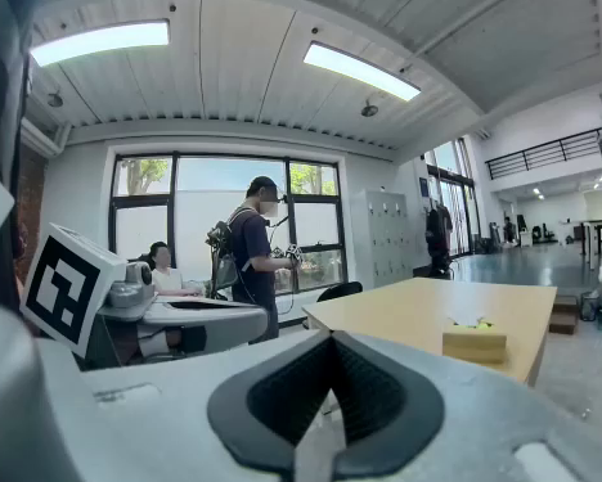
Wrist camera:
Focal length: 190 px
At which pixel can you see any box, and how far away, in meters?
(475, 345), 0.31 m
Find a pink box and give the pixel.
I don't see a pink box.
